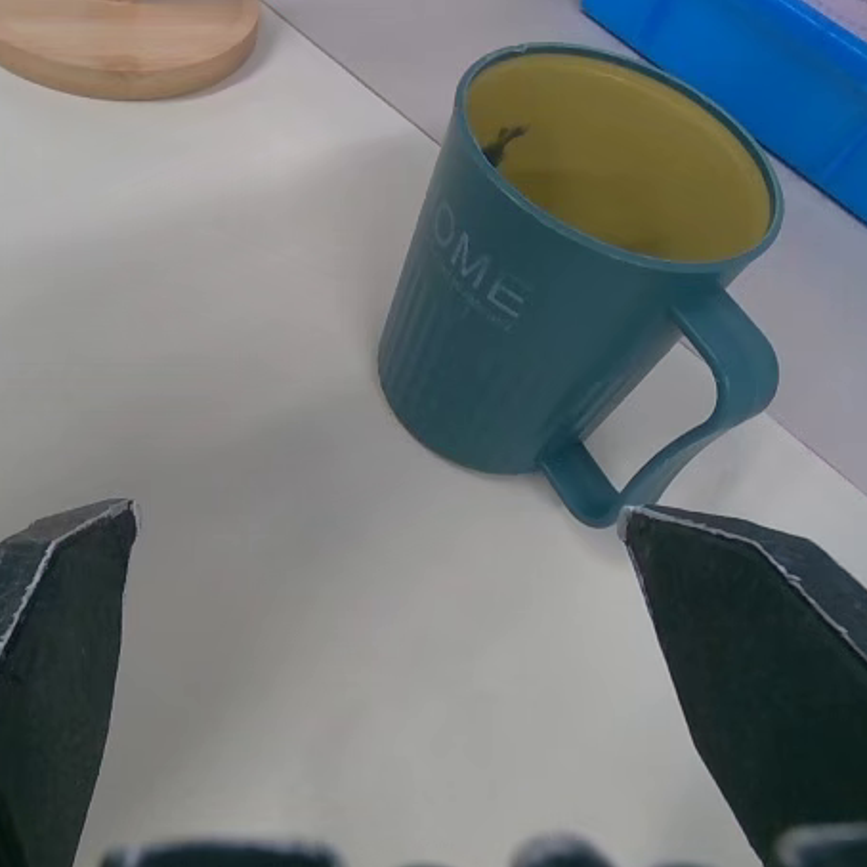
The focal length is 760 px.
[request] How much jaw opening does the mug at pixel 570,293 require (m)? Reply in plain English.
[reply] The mug at pixel 570,293 has a width of 0.087 m.
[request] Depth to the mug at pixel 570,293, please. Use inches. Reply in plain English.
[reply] The distance from the camera to the mug at pixel 570,293 is 6.5 in.
